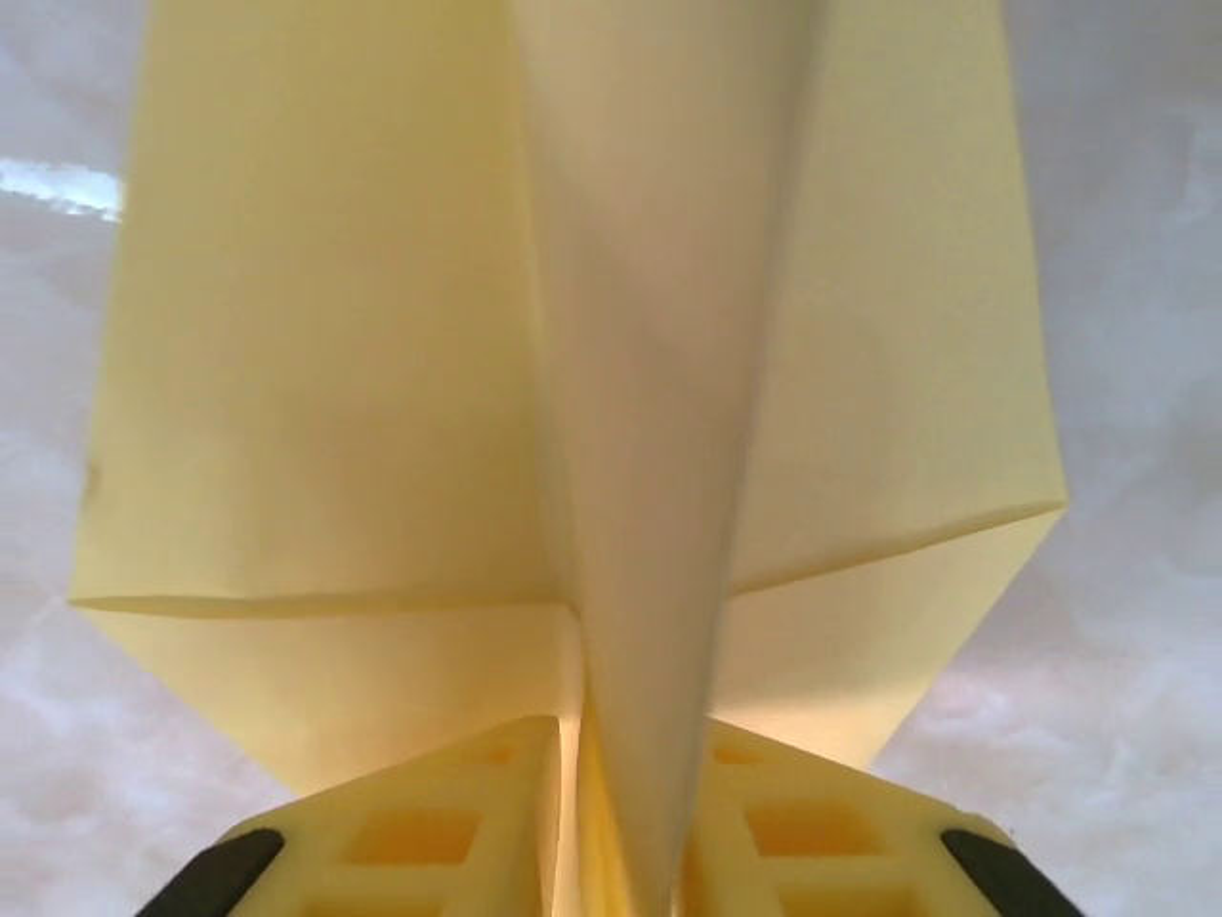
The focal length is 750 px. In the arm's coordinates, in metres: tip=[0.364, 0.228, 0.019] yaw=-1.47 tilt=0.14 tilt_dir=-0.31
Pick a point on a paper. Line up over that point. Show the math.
Paper: pixel (541, 329)
Going straight down, the gripper lands at: (613, 721)
Offset right in the picture: about -0.009 m
Offset up in the picture: about 0.051 m
Picture right, in the arm's axes = (cos(yaw), sin(yaw)) = (cos(-1.47), sin(-1.47)) = (0.101, -0.995)
Picture up, in the arm's axes = (-sin(yaw), cos(yaw)) = (0.995, 0.101)
Move = offset right * picture right + offset up * picture up = -0.009 * (0.101, -0.995) + 0.051 * (0.995, 0.101) = (0.050, 0.014) m
Target = tip + move = (0.364, 0.228) + (0.050, 0.014) = (0.414, 0.242) m
Length of the move = sqrt(0.050^2 + 0.014^2) = 0.052 m
Lined up to begin with (within 0.02 m)? 0.052 >= 0.02, so no
